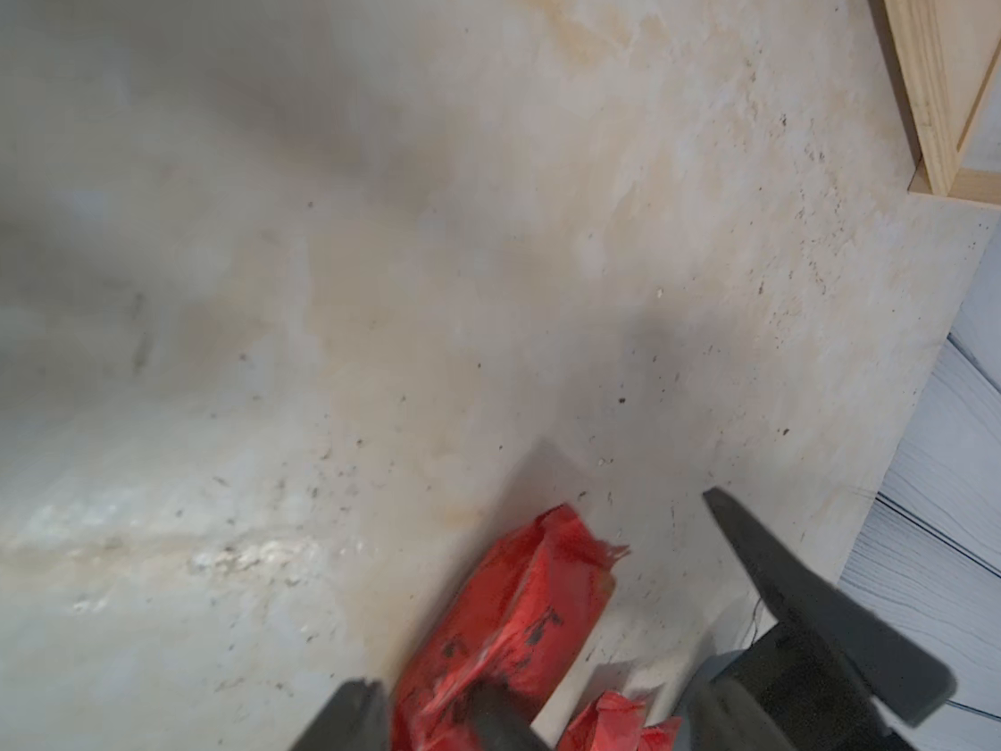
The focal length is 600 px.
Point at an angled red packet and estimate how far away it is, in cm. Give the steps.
Pixel: (512, 633)
Opposite edges: (438, 622), (547, 699)
Size in pixels = √((547 − 438)² + (699 − 622)²) = 133 px
Actual size ≈ 4.3 cm
Distance from the camera = focal length × actual size ÷ size in pixels = 600 × 4.3 ÷ 133 = 19.4 cm
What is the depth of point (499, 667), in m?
0.182
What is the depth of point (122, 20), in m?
0.088
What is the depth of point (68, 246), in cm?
9.2
